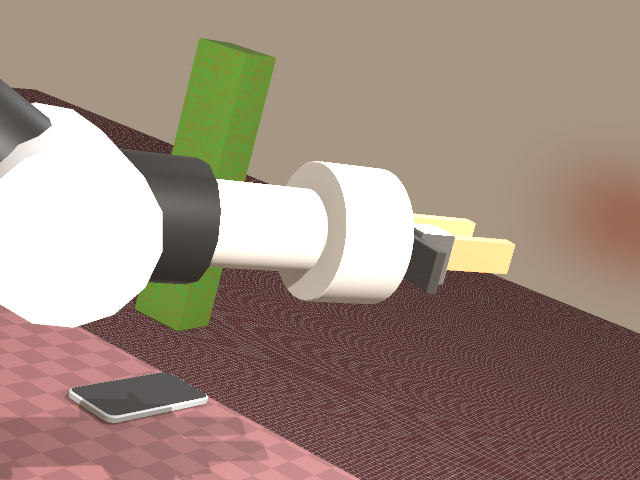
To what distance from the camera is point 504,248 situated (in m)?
0.63

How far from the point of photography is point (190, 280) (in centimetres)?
54.5

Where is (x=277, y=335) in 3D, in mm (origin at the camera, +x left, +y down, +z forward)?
(141, 317, 3768)

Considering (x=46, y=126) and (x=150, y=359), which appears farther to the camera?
(x=150, y=359)

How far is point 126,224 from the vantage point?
0.49m

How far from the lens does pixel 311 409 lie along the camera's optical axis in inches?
126.68

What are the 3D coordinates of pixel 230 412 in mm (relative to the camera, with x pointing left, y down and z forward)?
(93, 180, 1183)

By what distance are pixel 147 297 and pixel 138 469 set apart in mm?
2624

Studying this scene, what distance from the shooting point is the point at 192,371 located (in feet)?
10.69

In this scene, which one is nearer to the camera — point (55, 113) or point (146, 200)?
point (146, 200)

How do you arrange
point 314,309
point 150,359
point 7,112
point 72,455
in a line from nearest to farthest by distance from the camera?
point 7,112, point 72,455, point 150,359, point 314,309

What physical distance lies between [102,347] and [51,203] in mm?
812

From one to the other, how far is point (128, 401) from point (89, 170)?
67.9 centimetres

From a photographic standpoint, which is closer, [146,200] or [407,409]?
[146,200]

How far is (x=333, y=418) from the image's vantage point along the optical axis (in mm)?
3196

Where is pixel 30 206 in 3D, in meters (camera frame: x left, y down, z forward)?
(0.120, -0.014, 0.471)

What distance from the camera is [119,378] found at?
3.912ft

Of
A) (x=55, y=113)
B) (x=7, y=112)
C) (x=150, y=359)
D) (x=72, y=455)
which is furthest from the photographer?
(x=150, y=359)

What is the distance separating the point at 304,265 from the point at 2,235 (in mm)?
165

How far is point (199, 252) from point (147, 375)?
693 mm

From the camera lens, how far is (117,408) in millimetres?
1099

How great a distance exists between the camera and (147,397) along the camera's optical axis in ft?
3.75

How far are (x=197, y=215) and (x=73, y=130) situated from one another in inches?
2.68
